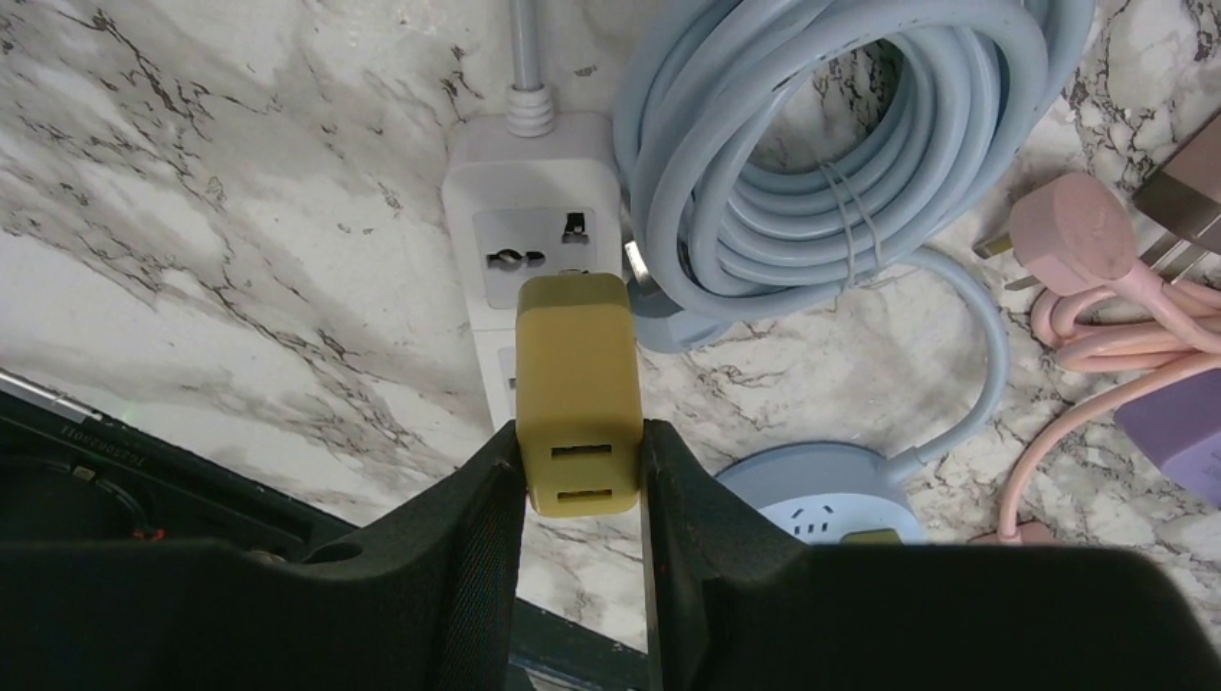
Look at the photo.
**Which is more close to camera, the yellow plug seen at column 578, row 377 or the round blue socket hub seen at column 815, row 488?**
yellow plug

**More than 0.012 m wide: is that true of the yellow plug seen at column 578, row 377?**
yes

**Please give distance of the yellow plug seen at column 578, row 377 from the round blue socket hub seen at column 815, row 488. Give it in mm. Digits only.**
178

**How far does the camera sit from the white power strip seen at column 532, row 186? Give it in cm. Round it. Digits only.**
17

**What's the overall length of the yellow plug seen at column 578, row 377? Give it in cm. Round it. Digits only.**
5

